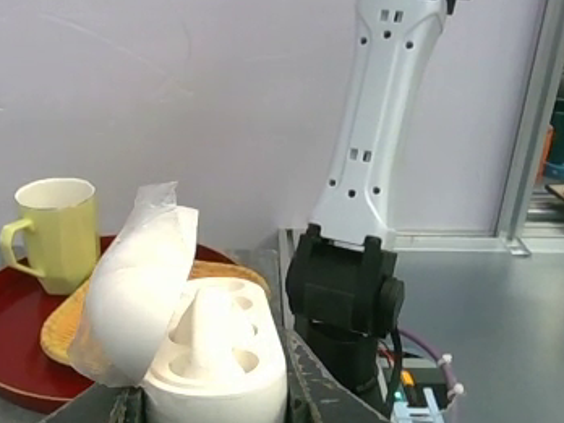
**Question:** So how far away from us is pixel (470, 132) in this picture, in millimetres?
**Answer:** 799 mm.

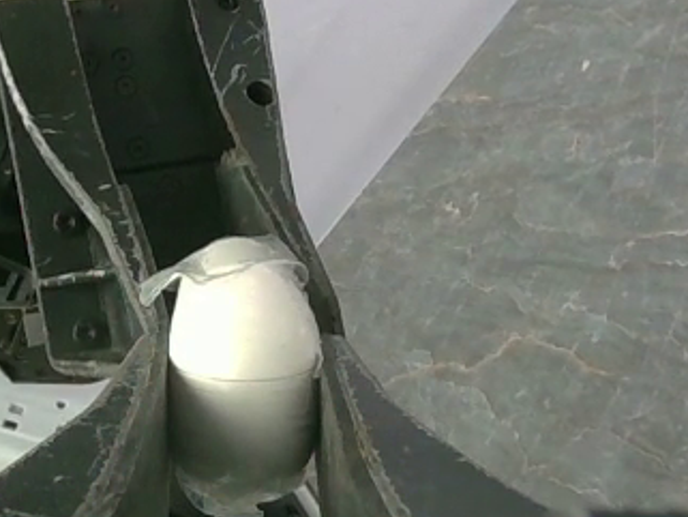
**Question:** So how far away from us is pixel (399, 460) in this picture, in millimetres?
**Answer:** 91 mm.

